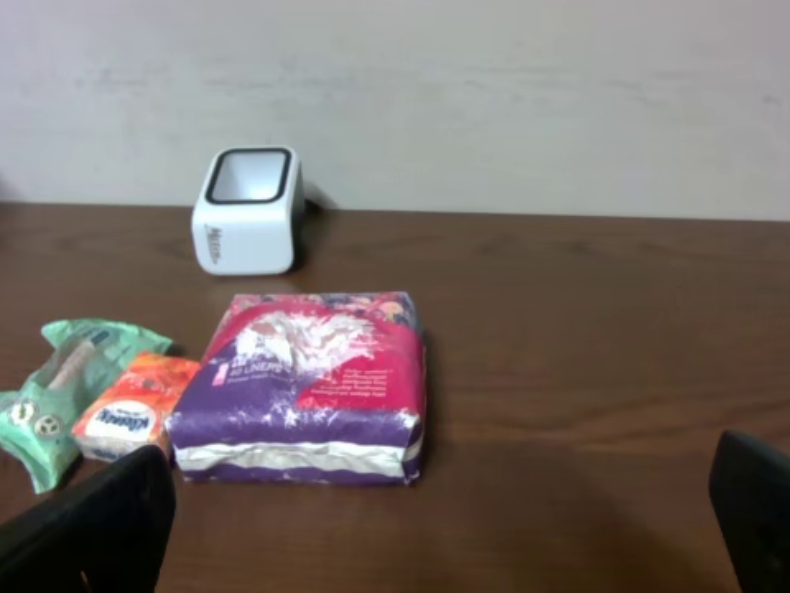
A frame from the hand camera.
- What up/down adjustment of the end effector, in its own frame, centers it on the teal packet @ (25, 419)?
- 111 millimetres down
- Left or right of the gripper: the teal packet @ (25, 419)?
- Left
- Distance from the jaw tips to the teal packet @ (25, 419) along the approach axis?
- 161 millimetres
